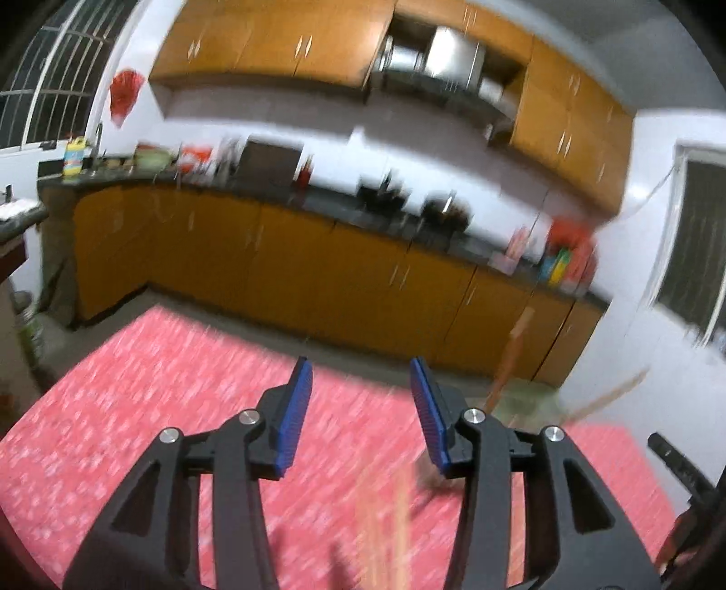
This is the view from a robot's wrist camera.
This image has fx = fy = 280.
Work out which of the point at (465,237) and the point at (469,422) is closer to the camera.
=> The point at (469,422)
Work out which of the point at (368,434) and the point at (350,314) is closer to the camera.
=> The point at (368,434)
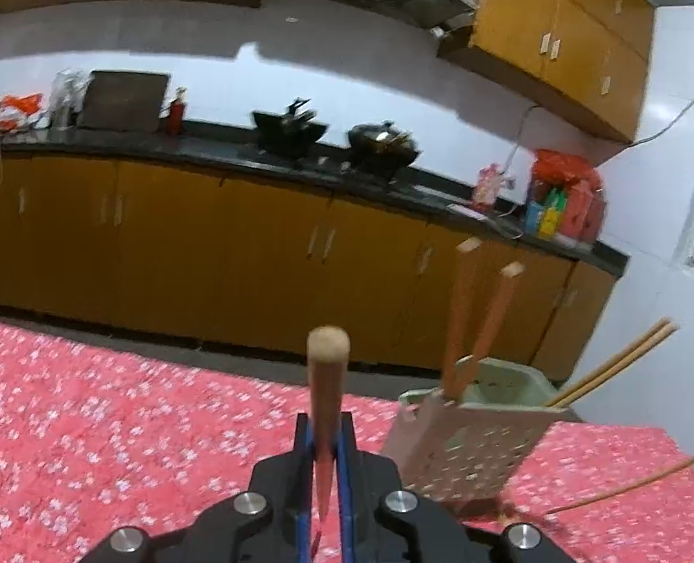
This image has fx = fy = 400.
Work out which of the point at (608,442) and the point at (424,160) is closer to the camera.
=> The point at (608,442)
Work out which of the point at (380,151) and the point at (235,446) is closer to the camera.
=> The point at (235,446)
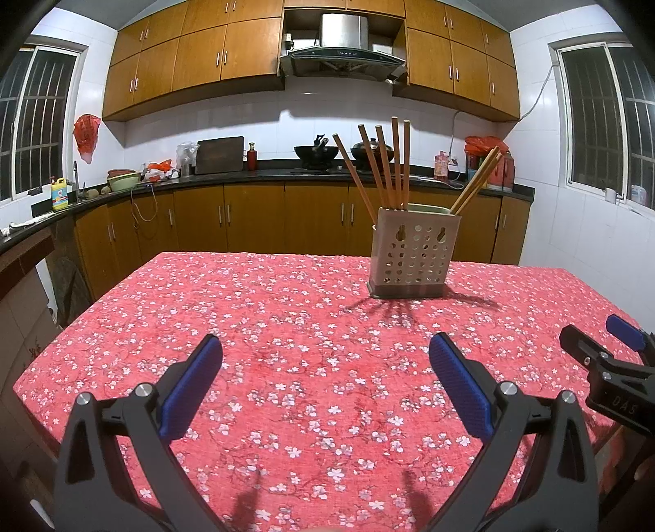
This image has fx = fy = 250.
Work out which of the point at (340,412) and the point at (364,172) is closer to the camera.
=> The point at (340,412)
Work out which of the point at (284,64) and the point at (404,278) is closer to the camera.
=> The point at (404,278)
